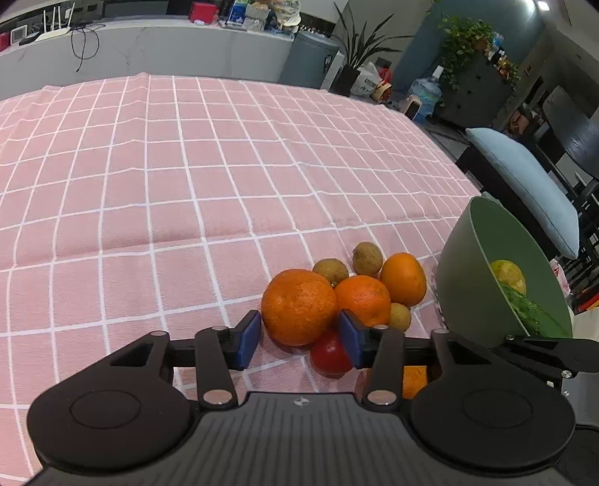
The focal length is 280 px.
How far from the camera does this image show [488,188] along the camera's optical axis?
650 millimetres

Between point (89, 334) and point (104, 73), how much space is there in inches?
61.12

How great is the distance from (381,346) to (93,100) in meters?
0.418

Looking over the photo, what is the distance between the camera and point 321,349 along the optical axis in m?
0.159

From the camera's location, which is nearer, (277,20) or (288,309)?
(288,309)

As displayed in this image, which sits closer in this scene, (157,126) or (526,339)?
(526,339)

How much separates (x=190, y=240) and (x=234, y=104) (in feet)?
0.803

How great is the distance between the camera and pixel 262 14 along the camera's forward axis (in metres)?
1.192

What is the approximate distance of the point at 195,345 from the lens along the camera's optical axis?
0.088m

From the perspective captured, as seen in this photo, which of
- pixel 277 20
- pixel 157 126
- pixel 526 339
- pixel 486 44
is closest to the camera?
pixel 526 339

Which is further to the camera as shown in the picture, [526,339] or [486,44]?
[486,44]

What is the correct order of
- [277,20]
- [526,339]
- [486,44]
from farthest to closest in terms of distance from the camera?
[486,44]
[277,20]
[526,339]

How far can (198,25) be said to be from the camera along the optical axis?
1042 millimetres

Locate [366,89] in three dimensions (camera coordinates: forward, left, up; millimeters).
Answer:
(1909, -524, 1268)

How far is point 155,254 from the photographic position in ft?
0.574

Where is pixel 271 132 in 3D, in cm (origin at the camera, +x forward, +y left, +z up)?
(32.3, 3.6, 14.4)

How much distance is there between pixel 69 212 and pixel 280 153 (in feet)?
0.736

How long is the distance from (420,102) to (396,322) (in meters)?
2.214

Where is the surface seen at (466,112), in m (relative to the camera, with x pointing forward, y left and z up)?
(2.359, -1.793, 1.483)

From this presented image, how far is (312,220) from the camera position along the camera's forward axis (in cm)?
25.1

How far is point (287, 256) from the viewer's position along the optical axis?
21.6 centimetres

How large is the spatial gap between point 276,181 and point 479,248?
7.58 inches

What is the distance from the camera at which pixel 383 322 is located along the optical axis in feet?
0.574
